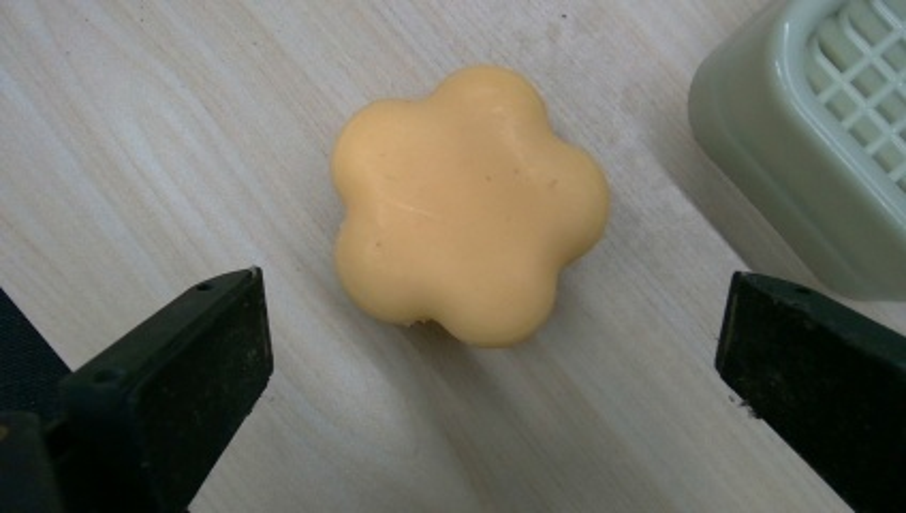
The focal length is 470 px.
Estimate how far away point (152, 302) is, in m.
0.135
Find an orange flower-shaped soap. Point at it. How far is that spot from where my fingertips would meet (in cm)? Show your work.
Where the fingertips would meet: pixel (489, 283), depth ≈ 11.2 cm
Orange flower-shaped soap: pixel (471, 201), depth ≈ 9.8 cm
Forward = object depth - fingertip depth = 9.8 - 11.2 = -1.4 cm
Right of the fingertips ≈ -0.5 cm
Down from the fingertips ≈ -1.8 cm
Straight-line distance = √(forward² + right² + down²) = √((-1.4)² + (-0.5)² + (-1.8)²) = 2.3 cm
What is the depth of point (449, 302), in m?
0.099
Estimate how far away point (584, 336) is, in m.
0.133
